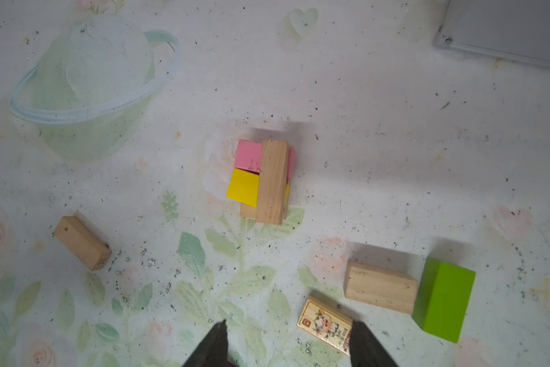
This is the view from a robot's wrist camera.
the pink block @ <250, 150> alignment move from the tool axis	3.7 cm to the left, then 2.5 cm up
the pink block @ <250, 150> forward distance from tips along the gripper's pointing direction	17.6 cm
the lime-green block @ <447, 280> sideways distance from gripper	14.1 cm to the right
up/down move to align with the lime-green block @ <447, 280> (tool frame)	6.0 cm down
